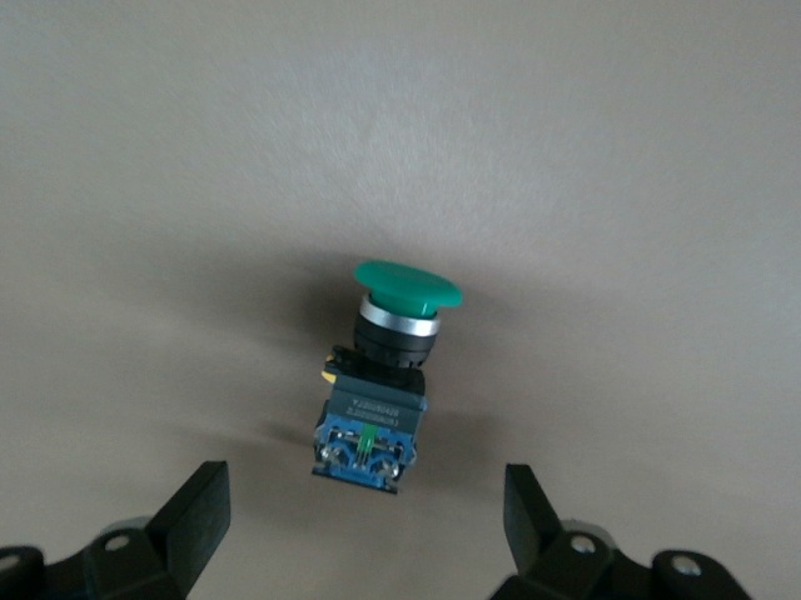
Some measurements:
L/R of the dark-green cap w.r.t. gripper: right
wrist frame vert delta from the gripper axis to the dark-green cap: 63 mm up
